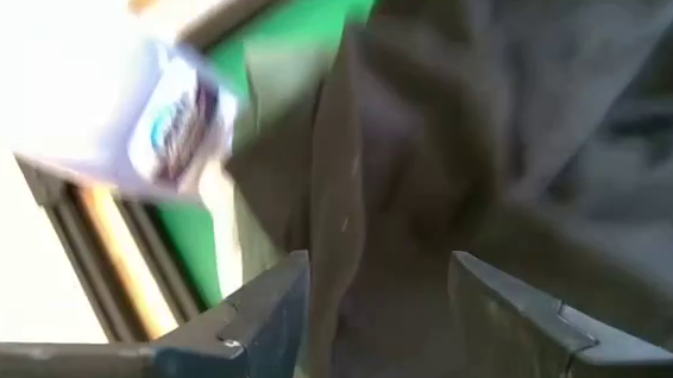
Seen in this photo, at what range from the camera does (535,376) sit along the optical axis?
0.06 metres

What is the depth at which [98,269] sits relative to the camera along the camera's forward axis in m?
0.29

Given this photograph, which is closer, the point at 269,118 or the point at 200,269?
the point at 269,118

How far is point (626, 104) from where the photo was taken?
237mm

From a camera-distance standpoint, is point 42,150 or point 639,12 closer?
point 42,150

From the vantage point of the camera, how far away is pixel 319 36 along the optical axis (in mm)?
305

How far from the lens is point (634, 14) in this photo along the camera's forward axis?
0.802 feet

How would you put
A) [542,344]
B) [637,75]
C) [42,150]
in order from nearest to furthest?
[542,344] < [42,150] < [637,75]

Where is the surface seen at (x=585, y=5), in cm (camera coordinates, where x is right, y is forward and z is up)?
(16.0, 25.1, 11.8)

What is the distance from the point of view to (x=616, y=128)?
234 mm

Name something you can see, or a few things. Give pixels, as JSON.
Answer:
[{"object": "blurry clear spray bottle", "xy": [174, 121]}]

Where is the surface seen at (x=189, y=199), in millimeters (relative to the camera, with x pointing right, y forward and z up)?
(-95, 247, -7)

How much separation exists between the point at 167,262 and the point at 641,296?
298 millimetres

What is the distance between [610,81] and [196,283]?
0.31m

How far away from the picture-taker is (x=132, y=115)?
0.593 ft

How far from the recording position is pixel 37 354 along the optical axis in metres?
0.03

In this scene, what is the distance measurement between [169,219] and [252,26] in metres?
0.17

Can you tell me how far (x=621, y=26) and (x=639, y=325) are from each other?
0.18 meters
